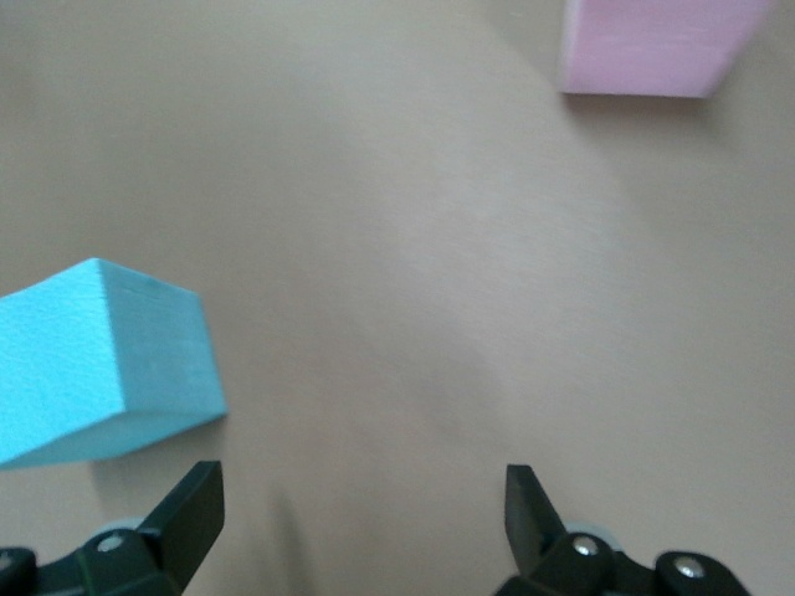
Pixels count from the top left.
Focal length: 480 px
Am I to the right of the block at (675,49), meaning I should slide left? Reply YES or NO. NO
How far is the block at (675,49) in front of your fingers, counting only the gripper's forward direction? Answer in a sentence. Only counting the approach direction, the block at (675,49) is forward of the fingertip plane by 1.6 inches.
